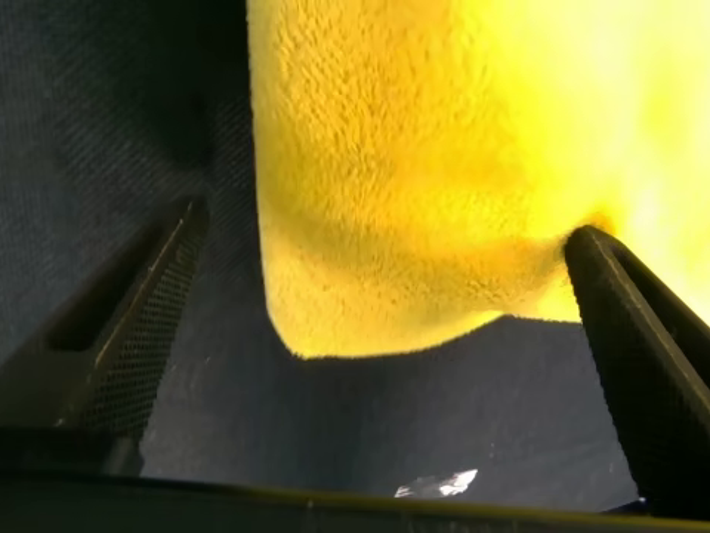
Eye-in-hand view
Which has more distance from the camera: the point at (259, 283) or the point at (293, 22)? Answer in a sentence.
Of the point at (293, 22) and the point at (259, 283), the more remote from the camera is the point at (259, 283).

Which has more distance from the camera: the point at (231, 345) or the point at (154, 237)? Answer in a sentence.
Of the point at (154, 237) and the point at (231, 345), the more remote from the camera is the point at (231, 345).

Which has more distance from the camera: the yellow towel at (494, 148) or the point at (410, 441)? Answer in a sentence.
Of the point at (410, 441) and the yellow towel at (494, 148), the more remote from the camera is the point at (410, 441).

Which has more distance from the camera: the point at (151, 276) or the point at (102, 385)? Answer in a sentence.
Of the point at (102, 385) and the point at (151, 276), the more remote from the camera is the point at (151, 276).

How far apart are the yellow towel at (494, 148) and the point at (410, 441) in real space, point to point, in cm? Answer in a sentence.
The 3D distance between the yellow towel at (494, 148) and the point at (410, 441) comes to 17.3 cm.

